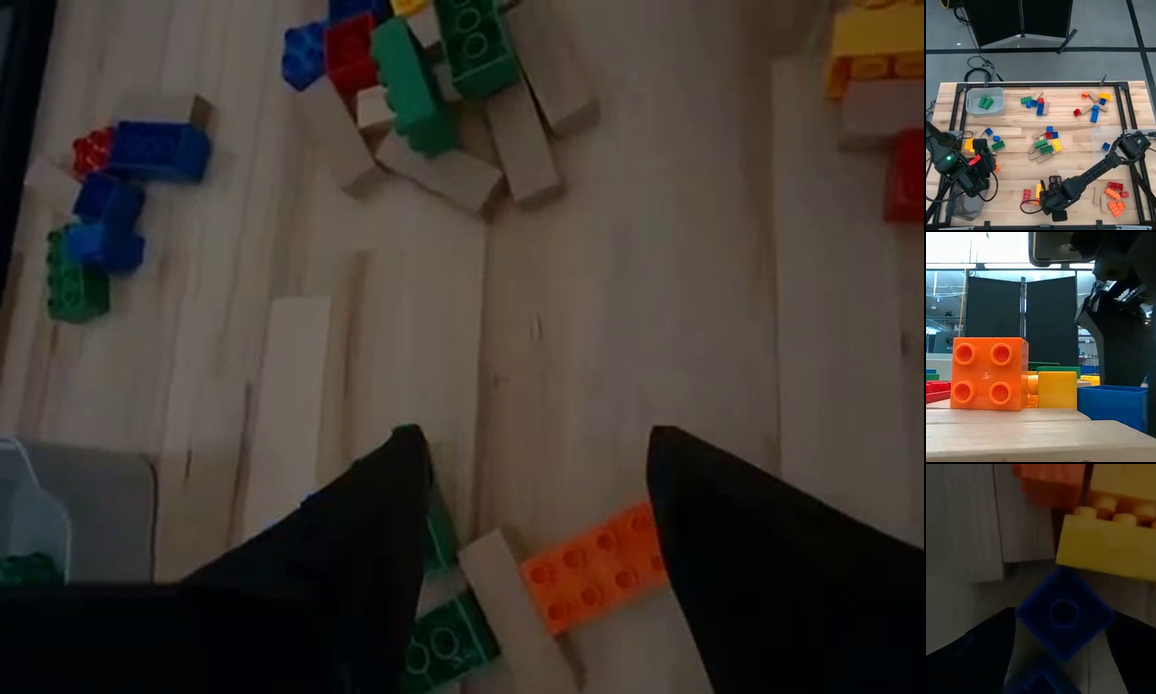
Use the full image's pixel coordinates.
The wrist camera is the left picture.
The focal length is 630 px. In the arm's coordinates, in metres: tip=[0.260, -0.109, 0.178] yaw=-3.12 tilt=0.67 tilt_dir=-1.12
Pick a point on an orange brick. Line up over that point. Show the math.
Orange brick: at (591, 575)
Going straight down, the gripper lands at: (643, 493)
Error right in the picture ≈ -0.022 m
Error up in the picture ≈ -0.034 m
Picture right, in the arm's axes = (cos(yaw), sin(yaw)) = (cos(-3.12), sin(-3.12)) = (-1.000, -0.022)
Picture up, in the arm's axes = (-sin(yaw), cos(yaw)) = (0.022, -1.000)
Move = error right * picture right + error up * picture up = -0.022 * (-1.000, -0.022) + (-0.034) * (0.022, -1.000) = (0.021, 0.034) m
New position = tip + move = (0.260, -0.109) + (0.021, 0.034) = (0.281, -0.075) m
Length of the move = sqrt(0.021^2 + 0.034^2) = 0.040 m
Lined up before moving (within 0.02 m)? 0.040 >= 0.02, so no
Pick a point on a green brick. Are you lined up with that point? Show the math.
Green brick: at (439, 639)
Going straight down, the gripper lands at: (643, 493)
Error right in the picture ≈ -0.091 m
Error up in the picture ≈ -0.063 m
Picture right, in the arm's axes = (cos(yaw), sin(yaw)) = (cos(-3.12), sin(-3.12)) = (-1.000, -0.022)
Picture up, in the arm's axes = (-sin(yaw), cos(yaw)) = (0.022, -1.000)
Move = error right * picture right + error up * picture up = -0.091 * (-1.000, -0.022) + (-0.063) * (0.022, -1.000) = (0.090, 0.065) m
New position = tip + move = (0.260, -0.109) + (0.090, 0.065) = (0.350, -0.044) m
Length of the move = sqrt(0.090^2 + 0.065^2) = 0.111 m
Lined up (within 0.02 m)? 0.111 >= 0.02, so no
